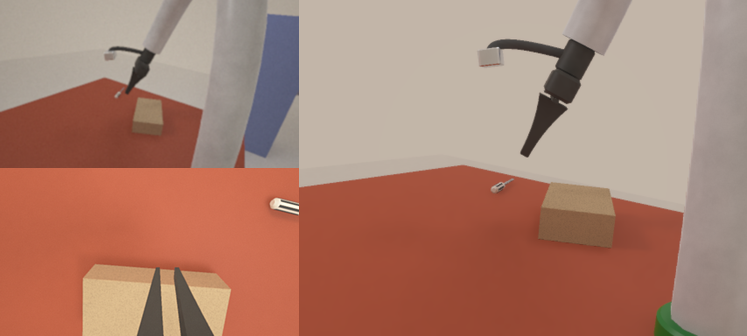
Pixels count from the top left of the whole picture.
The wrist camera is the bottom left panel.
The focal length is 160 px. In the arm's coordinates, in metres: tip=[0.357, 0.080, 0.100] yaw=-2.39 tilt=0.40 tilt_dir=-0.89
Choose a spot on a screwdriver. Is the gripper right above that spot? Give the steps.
Screwdriver: pixel (294, 208)
Where the gripper would land: (159, 242)
Offset right in the image: about 0.170 m
Offset up in the image: about 0.044 m
Image right, in the arm's axes = (cos(yaw), sin(yaw)) = (cos(-2.39), sin(-2.39)) = (-0.731, -0.683)
Image up, in the arm's axes = (-sin(yaw), cos(yaw)) = (0.683, -0.731)
Move = offset right * image right + offset up * image up = 0.170 * (-0.731, -0.683) + 0.044 * (0.683, -0.731) = (-0.094, -0.148) m
Goal = tip + move = (0.357, 0.080) + (-0.094, -0.148) = (0.263, -0.068) m
Distance to move = sqrt((-0.094)^2 + (-0.148)^2) = 0.175 m
Lined up (within 0.02 m)? 0.175 >= 0.02, so no
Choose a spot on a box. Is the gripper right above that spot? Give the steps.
Box: pixel (128, 296)
Where the gripper would land: (159, 242)
Offset right in the image: about -0.039 m
Offset up in the image: about -0.054 m
Image right, in the arm's axes = (cos(yaw), sin(yaw)) = (cos(-2.39), sin(-2.39)) = (-0.731, -0.683)
Image up, in the arm's axes = (-sin(yaw), cos(yaw)) = (0.683, -0.731)
Move = offset right * image right + offset up * image up = -0.039 * (-0.731, -0.683) + (-0.054) * (0.683, -0.731) = (-0.008, 0.066) m
Goal = tip + move = (0.357, 0.080) + (-0.008, 0.066) = (0.349, 0.146) m
Distance to move = sqrt((-0.008)^2 + 0.066^2) = 0.066 m
Lined up (within 0.02 m)? 0.066 >= 0.02, so no
